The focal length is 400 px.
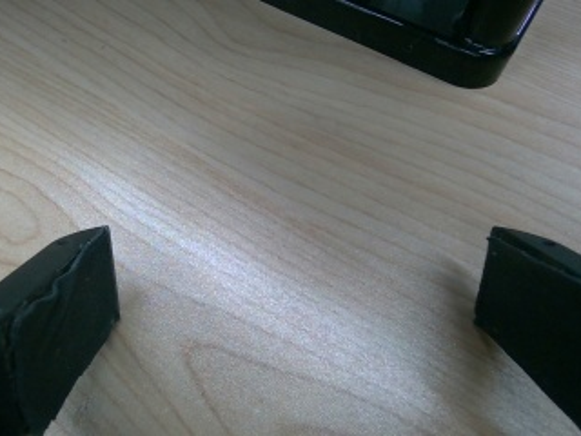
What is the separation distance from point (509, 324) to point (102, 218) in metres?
0.100

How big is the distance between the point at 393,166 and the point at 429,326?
4.7cm

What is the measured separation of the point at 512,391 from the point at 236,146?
9.4 cm

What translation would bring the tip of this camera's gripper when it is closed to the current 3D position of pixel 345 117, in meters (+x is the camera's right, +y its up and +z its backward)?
(0.017, 0.039, -0.015)

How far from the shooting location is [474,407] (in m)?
0.090

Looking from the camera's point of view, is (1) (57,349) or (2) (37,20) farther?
(2) (37,20)

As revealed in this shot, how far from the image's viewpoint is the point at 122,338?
0.091 metres

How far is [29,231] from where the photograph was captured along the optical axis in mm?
103

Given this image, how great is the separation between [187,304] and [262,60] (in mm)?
88

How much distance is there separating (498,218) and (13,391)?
0.381ft

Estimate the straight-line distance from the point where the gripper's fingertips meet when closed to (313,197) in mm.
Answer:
14

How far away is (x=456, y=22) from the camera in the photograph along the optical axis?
129 mm

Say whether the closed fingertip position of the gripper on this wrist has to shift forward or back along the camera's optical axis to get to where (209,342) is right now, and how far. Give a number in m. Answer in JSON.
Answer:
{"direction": "back", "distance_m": 0.020}

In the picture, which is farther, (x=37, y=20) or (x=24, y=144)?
(x=37, y=20)

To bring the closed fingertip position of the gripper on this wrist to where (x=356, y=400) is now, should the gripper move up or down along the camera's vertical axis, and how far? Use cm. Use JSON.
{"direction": "down", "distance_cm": 3.4}

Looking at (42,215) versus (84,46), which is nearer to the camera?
(42,215)

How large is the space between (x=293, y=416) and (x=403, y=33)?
0.121 meters

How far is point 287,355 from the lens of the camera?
0.093 metres

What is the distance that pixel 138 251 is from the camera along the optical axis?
102 millimetres

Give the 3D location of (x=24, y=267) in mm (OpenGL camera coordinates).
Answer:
(-44, -8, -62)

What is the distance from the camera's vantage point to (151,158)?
116mm

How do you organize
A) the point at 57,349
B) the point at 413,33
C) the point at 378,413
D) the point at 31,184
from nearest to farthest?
the point at 57,349 < the point at 378,413 < the point at 31,184 < the point at 413,33

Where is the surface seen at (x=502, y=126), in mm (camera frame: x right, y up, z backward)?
(66, 29, -129)

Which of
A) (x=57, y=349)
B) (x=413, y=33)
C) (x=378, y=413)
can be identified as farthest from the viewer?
(x=413, y=33)

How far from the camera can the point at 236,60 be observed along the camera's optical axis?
0.449ft

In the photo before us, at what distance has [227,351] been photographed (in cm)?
9.2

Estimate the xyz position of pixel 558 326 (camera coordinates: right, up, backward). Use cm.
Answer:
(4.5, -1.8, -7.0)
